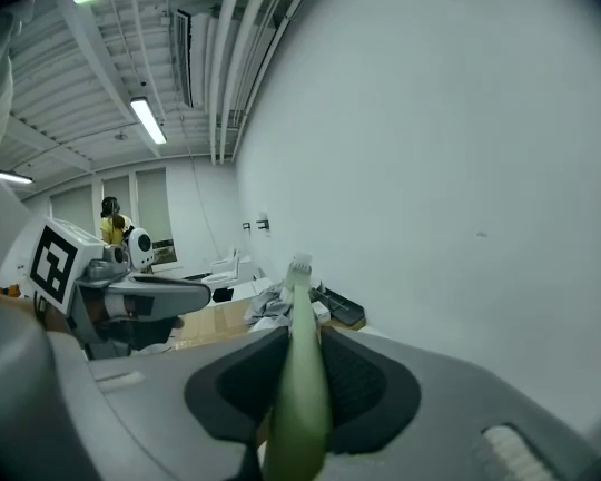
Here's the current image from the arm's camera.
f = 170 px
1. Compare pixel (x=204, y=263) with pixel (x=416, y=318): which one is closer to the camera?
pixel (x=416, y=318)
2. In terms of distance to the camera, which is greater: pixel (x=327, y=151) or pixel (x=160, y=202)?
pixel (x=160, y=202)
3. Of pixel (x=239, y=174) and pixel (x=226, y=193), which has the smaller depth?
pixel (x=239, y=174)
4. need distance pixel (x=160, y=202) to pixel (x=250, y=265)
245 centimetres
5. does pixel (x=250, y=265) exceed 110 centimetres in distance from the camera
yep
